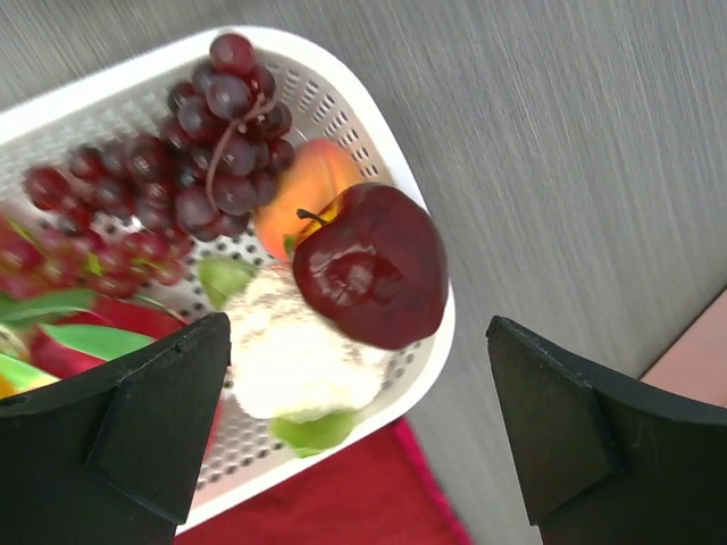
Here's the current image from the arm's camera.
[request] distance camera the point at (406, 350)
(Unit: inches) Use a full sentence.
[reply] The distance between the lens and the point at (406, 350) is 11.3 in.
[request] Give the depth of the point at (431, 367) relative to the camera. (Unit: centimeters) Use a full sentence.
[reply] The distance from the camera to the point at (431, 367) is 27.7 cm.
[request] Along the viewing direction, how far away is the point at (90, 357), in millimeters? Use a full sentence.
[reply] From the viewpoint of this photo, the point at (90, 357) is 231 mm away.
